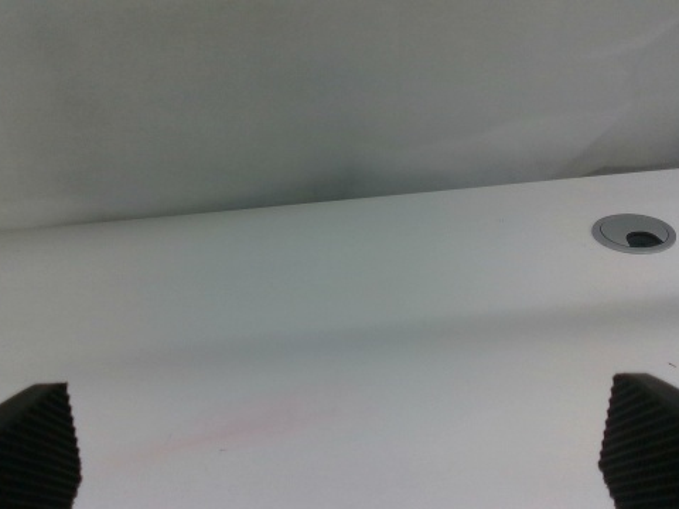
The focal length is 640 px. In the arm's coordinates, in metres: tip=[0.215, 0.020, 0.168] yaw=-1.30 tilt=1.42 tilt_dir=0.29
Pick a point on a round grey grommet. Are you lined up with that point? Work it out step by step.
Round grey grommet: at (634, 233)
Where the gripper would land if lowered straight down: below the picture
Gap right in the picture ≈ 0.212 m
Gap up in the picture ≈ 0.338 m
Picture right, in the arm's axes = (cos(yaw), sin(yaw)) = (cos(-1.30), sin(-1.30)) = (0.267, -0.964)
Picture up, in the arm's axes = (-sin(yaw), cos(yaw)) = (0.964, 0.267)
Move = gap right * picture right + gap up * picture up = 0.212 * (0.267, -0.964) + 0.338 * (0.964, 0.267) = (0.382, -0.114) m
Target = tip + move = (0.215, 0.020) + (0.382, -0.114) = (0.597, -0.094) m
Distance to move = sqrt(0.382^2 + (-0.114)^2) = 0.399 m
Lined up (within 0.02 m)? 0.399 >= 0.02, so no
